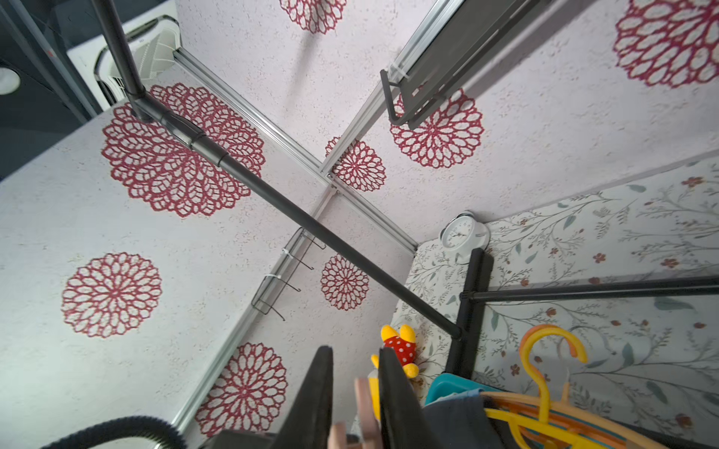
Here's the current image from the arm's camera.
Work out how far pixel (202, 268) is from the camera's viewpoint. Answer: 64.1 cm
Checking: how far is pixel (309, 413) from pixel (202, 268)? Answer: 69.6 cm
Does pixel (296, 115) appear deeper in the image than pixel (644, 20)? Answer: yep
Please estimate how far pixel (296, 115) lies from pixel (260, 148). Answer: 16.3 cm
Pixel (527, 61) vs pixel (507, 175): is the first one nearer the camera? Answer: yep
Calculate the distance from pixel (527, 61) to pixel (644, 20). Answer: 12.6 cm
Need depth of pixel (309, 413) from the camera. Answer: 6.4 cm
